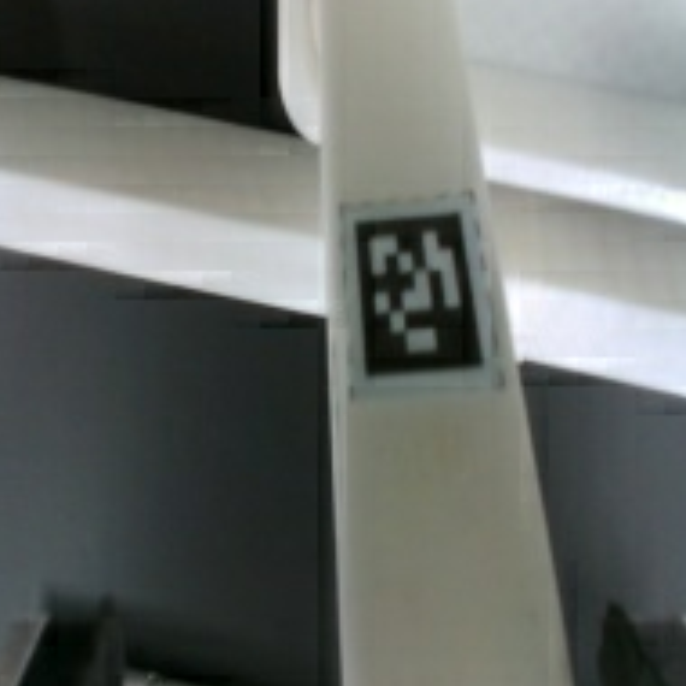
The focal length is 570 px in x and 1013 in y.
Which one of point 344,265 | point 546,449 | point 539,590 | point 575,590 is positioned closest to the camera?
point 539,590

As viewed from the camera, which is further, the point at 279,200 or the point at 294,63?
the point at 279,200

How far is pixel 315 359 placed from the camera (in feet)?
0.844

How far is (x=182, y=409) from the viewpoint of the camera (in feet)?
0.926

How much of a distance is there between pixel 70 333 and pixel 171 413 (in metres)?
0.051

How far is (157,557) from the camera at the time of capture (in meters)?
0.344

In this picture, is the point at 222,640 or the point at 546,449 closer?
the point at 546,449

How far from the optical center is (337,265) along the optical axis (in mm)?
107

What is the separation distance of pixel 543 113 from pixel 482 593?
117 millimetres

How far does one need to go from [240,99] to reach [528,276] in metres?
0.105

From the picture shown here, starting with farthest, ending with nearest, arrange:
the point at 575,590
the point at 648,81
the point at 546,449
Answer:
the point at 575,590
the point at 546,449
the point at 648,81

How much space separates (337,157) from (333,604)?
0.252 m

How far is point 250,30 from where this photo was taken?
7.55 inches

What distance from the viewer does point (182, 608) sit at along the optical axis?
367 mm

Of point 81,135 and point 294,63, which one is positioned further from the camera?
point 81,135

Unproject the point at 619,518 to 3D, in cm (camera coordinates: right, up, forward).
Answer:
(13.3, -4.7, 28.0)

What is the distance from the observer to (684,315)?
186 millimetres

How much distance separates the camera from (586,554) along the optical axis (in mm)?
294

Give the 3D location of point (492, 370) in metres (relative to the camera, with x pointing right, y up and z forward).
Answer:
(0.026, -0.003, 0.099)

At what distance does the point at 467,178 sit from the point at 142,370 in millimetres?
202

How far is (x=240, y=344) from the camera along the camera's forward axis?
0.258 metres

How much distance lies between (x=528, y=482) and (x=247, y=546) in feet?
0.842

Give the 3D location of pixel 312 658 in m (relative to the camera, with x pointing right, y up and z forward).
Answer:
(-0.020, -0.116, 0.372)
